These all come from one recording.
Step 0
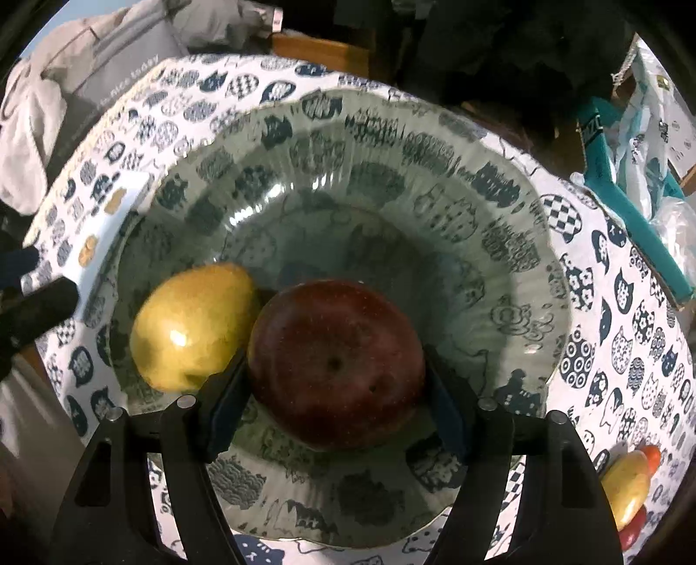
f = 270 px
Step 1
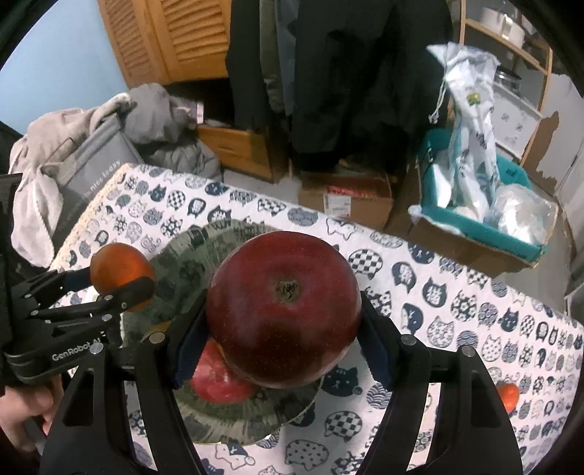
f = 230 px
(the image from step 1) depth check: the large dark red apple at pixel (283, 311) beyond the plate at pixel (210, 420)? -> no
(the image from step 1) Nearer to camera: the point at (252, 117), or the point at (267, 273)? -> point at (267, 273)
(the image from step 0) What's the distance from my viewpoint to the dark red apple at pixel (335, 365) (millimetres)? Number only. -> 83
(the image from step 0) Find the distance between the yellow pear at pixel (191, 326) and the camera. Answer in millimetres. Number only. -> 107
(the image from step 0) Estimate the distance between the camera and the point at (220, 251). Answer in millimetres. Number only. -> 180
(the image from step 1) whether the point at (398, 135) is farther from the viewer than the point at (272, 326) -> yes
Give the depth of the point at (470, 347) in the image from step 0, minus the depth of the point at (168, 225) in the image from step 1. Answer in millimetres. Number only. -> -199
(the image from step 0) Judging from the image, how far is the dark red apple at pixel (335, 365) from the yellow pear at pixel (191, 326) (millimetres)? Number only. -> 70
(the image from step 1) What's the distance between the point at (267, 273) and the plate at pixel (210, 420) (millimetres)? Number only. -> 225
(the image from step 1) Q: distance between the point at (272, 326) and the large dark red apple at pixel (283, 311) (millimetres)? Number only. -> 7
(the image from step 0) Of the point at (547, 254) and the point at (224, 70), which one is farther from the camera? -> point at (224, 70)
